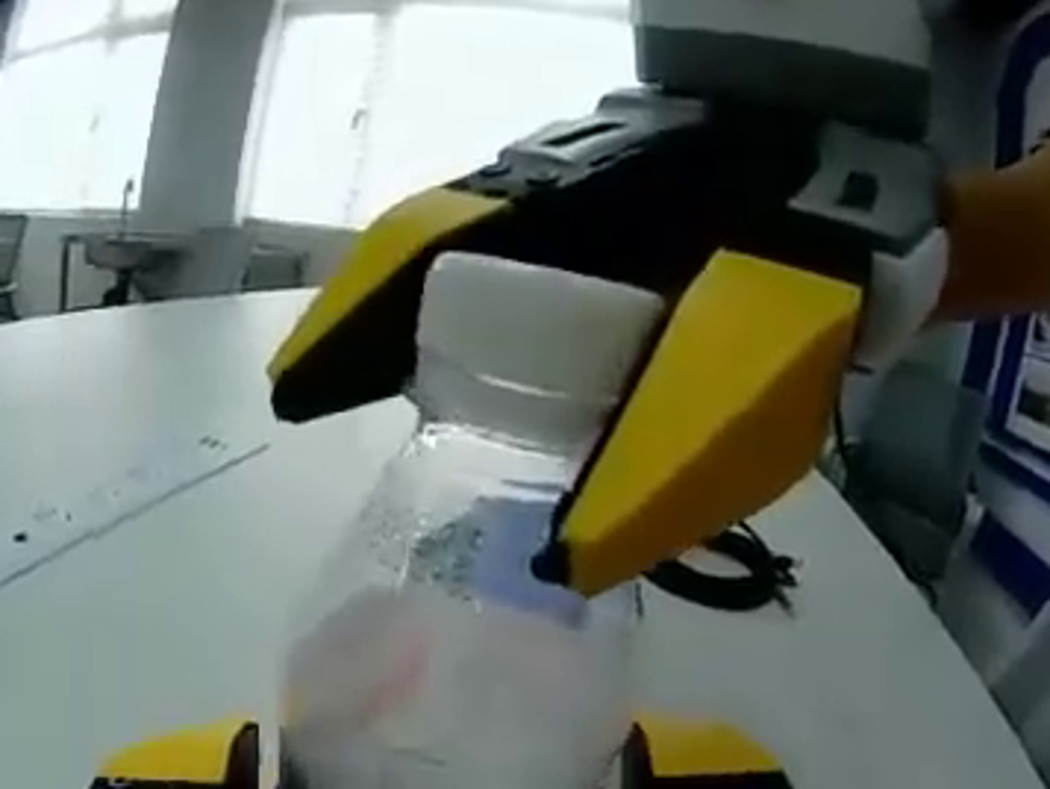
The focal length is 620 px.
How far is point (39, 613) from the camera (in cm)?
23.6
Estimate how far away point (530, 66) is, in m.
2.219
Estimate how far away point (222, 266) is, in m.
1.539
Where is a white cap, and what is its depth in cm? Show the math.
Position in the image: (545, 328)
Endpoints: (420, 302), (642, 351)
Span in pixels = sqrt((642 - 420)^2 + (351 - 302)^2) = 227 px
True span: about 2.7 cm
Distance from the camera = focal length * true span / span in pixels = 620 * 2.7 / 227 = 7.4 cm
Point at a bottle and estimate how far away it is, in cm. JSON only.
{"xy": [454, 702], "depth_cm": 7.1}
